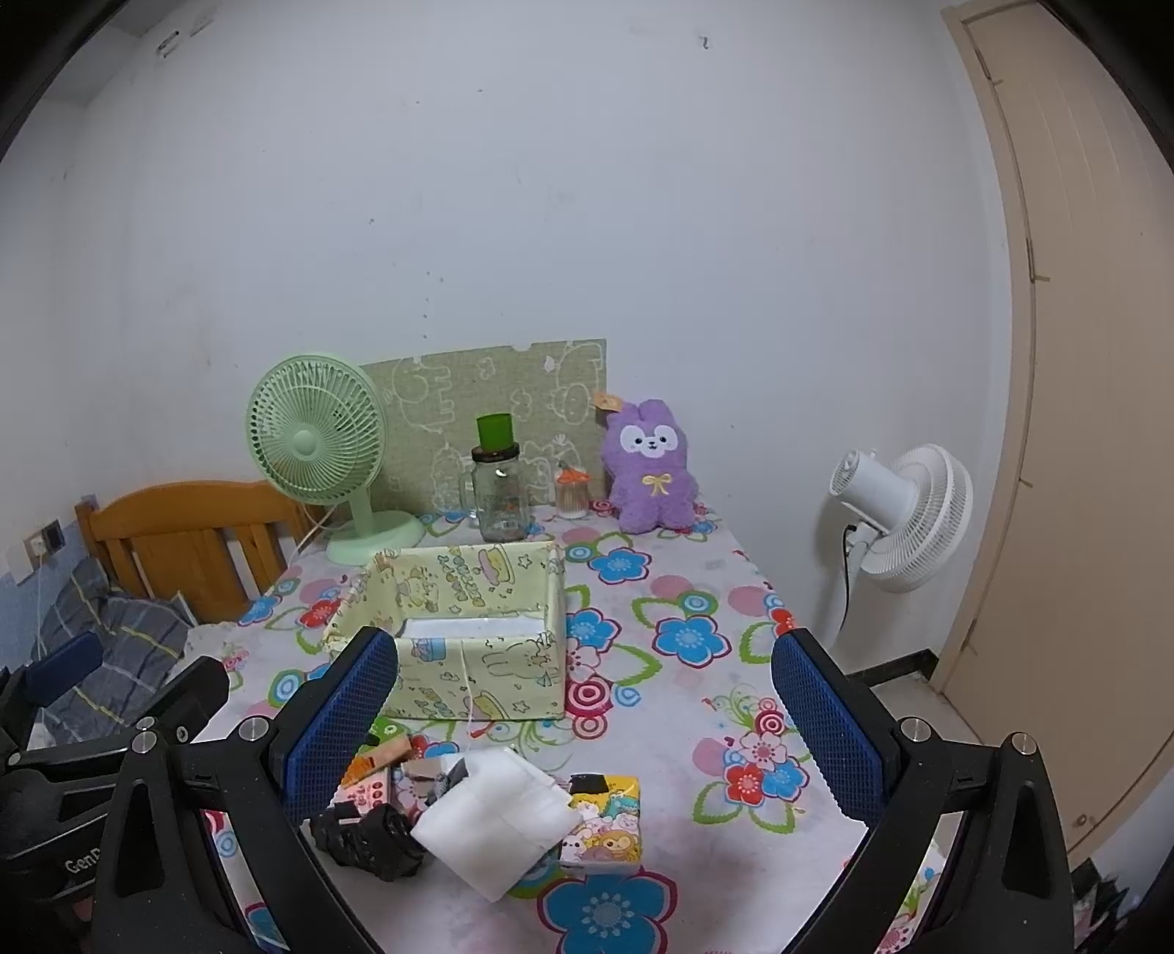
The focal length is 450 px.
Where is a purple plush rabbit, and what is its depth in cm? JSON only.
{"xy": [651, 467], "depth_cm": 66.7}
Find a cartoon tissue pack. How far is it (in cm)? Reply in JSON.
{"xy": [606, 823], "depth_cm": 23.5}
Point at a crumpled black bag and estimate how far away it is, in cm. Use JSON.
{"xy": [371, 845], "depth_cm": 19.6}
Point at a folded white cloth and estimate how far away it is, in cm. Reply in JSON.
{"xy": [496, 819], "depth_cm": 21.7}
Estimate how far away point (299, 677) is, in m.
0.386
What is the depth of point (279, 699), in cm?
35.8
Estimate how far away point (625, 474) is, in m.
0.679
